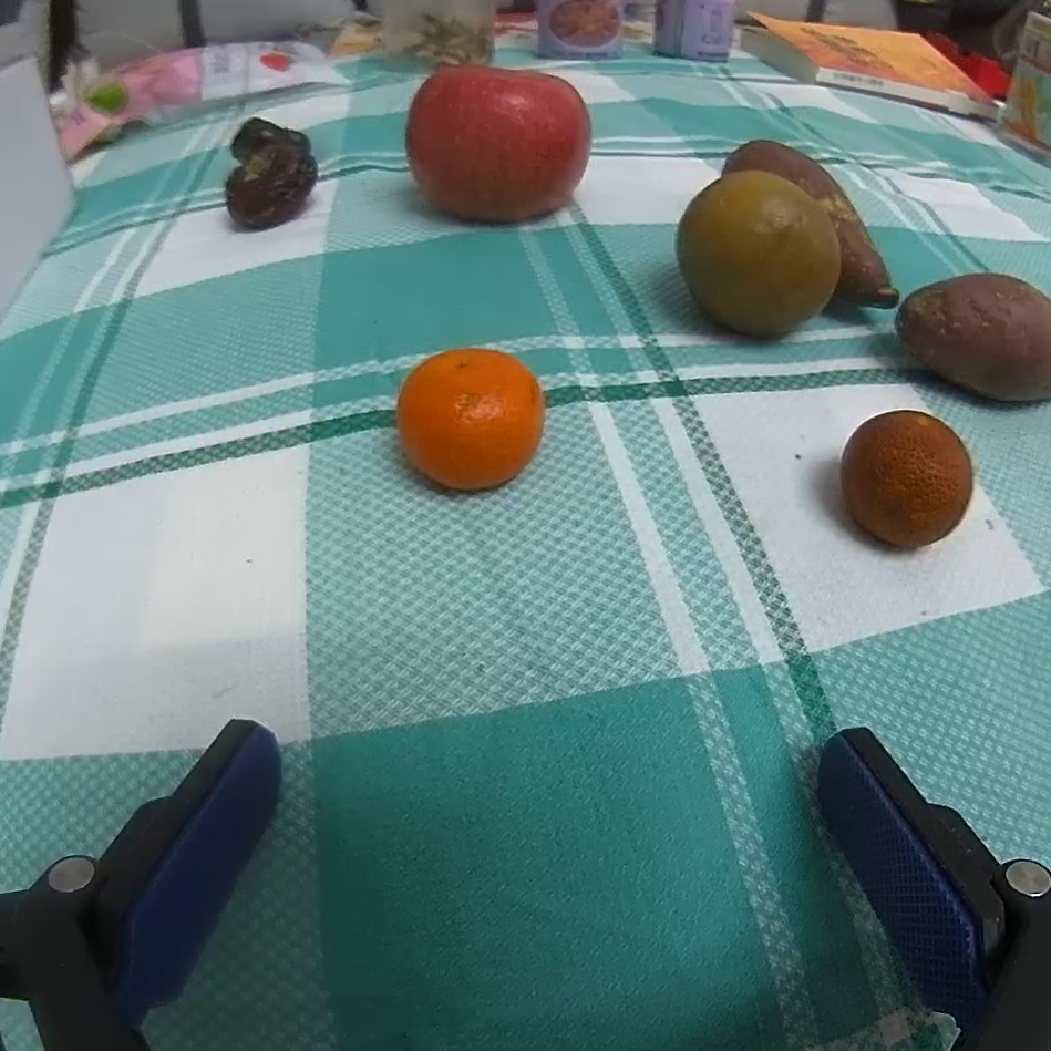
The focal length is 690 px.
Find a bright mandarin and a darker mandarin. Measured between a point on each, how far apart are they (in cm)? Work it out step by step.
Bright mandarin: at (470, 418), depth ≈ 13.8 cm
Darker mandarin: at (907, 477), depth ≈ 12.8 cm
Gap across the image ≈ 9.2 cm
Depth gap = 13.8 - 12.8 = 1.0 cm
Distance = √(gap across the image² + depth gap²) = √(9.2² + 1.0²) = 9.3 cm
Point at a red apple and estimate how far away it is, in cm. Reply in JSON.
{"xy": [496, 144], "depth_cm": 19.8}
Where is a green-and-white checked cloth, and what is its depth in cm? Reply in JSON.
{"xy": [533, 871], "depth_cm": 10.1}
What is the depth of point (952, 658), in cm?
12.4
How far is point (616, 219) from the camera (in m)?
0.234
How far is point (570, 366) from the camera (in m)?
0.177
